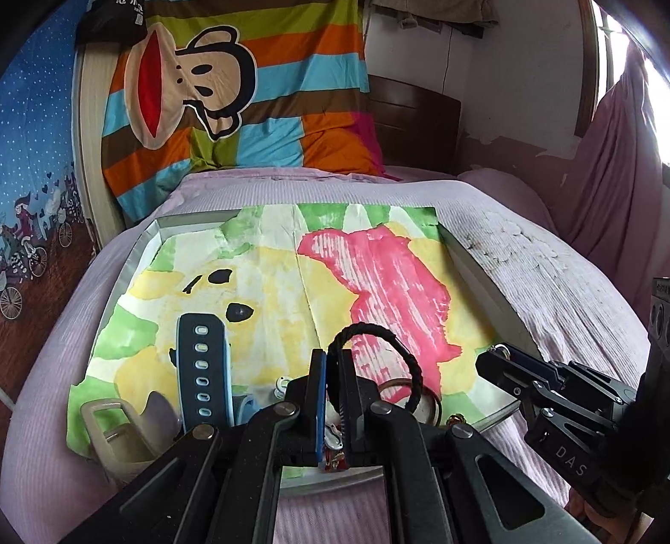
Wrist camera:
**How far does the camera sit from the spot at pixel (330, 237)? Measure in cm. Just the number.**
28.2

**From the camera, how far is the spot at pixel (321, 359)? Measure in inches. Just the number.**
4.2

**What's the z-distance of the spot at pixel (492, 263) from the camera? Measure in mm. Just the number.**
297

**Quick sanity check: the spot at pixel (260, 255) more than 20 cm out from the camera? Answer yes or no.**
Yes

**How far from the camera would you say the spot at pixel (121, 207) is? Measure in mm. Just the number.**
956

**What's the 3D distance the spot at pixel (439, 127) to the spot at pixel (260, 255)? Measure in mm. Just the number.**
1586

